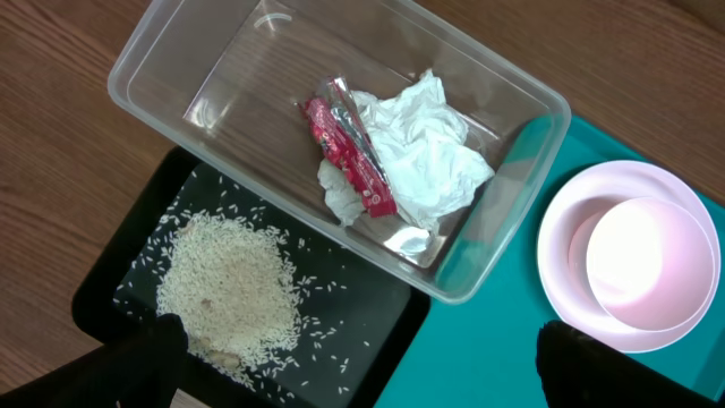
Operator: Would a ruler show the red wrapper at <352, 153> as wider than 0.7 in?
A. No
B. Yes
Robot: B.
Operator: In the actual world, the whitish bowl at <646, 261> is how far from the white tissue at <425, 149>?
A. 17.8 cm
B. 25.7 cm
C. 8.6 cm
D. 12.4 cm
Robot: B.
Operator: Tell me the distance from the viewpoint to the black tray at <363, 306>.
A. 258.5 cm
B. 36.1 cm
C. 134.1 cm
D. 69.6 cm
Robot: B.
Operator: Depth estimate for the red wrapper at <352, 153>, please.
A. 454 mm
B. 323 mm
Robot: B.
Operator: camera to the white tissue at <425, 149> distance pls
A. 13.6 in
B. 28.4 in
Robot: A.
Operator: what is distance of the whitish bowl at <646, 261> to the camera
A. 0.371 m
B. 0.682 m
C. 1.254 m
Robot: A.
